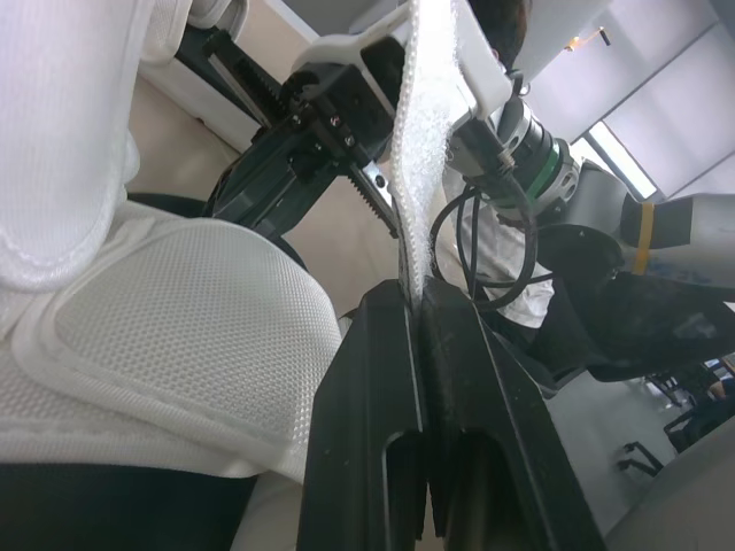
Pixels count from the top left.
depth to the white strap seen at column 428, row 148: 0.08 m
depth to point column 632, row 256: 0.31 m
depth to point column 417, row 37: 0.08 m
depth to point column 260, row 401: 0.10 m
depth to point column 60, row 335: 0.09 m
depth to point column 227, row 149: 0.30 m
